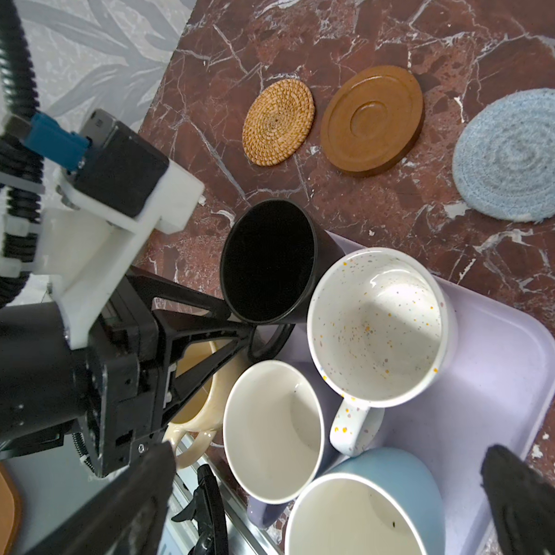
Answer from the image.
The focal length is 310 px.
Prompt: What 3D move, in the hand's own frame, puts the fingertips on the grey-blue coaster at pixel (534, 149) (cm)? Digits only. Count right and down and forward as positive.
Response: [17.1, -6.2, 20.2]

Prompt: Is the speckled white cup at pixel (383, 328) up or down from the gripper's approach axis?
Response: down

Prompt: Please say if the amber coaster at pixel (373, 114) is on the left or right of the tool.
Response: right

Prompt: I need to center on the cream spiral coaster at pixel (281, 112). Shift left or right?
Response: left

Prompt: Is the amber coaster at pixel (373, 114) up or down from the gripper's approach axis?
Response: up

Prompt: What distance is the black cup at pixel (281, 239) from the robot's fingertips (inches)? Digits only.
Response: 7.7

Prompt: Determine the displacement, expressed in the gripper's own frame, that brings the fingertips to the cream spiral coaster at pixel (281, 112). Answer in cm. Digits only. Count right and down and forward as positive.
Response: [-4.7, -8.6, 37.1]

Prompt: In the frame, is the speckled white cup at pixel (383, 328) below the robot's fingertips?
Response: No.

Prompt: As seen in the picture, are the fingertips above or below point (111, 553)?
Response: Above.

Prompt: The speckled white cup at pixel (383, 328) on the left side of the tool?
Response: No.

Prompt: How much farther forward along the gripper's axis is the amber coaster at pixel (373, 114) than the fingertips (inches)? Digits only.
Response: 11.7

